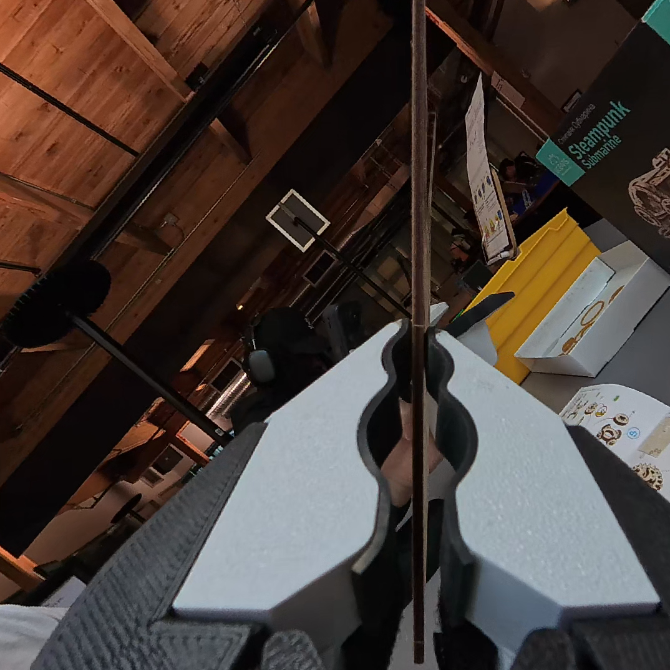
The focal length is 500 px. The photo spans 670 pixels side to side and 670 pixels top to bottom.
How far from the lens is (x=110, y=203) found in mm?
4093

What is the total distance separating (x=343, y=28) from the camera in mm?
5225

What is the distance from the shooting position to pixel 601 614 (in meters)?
0.056

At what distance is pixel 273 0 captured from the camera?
4.482m

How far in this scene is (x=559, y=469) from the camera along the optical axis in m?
0.078

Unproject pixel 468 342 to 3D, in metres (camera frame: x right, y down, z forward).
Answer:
(0.134, 0.010, 0.477)

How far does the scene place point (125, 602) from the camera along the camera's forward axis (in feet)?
0.225

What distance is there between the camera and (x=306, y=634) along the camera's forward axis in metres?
0.065

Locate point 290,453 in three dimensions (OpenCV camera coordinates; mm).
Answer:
(-7, 21, 90)

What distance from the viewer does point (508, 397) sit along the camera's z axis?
0.317ft

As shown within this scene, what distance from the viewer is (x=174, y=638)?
0.063 metres
